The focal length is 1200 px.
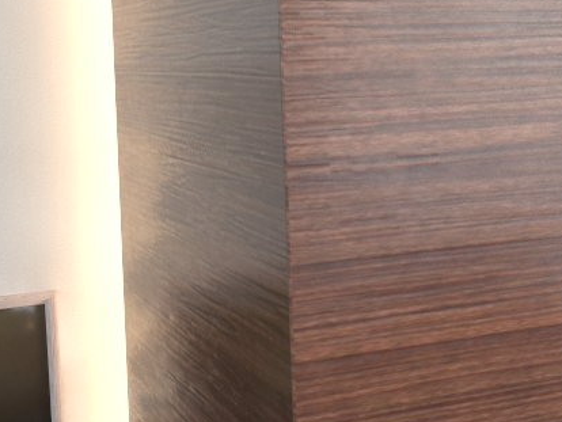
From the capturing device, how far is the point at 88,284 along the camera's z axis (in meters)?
2.64

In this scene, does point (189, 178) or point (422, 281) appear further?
point (189, 178)

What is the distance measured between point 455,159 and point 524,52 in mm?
179

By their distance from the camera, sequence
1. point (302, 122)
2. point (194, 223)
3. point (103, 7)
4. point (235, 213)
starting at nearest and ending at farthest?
1. point (302, 122)
2. point (235, 213)
3. point (194, 223)
4. point (103, 7)

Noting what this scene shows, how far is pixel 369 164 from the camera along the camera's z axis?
1550mm

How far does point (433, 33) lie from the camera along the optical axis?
5.11 feet

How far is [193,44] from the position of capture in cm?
188

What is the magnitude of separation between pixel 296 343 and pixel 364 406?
0.13 m

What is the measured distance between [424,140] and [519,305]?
27 centimetres

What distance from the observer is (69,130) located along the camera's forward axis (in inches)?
102

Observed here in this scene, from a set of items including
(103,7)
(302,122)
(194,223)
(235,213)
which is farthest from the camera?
(103,7)

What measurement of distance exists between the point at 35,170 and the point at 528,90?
4.19 ft

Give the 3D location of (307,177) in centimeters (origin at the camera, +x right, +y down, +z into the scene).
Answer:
(3, -4, 152)

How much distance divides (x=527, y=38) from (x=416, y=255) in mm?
334

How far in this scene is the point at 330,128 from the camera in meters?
1.53

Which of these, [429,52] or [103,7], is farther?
[103,7]

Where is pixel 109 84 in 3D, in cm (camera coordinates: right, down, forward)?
(-36, -27, 260)

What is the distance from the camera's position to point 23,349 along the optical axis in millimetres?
2593

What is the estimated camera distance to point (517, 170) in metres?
1.62

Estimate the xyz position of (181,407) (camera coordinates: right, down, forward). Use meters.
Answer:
(-0.17, 0.33, 2.13)

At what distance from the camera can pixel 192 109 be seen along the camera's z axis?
1918 mm

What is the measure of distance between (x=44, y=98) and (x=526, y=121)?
1.26 meters

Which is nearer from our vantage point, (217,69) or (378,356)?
(378,356)
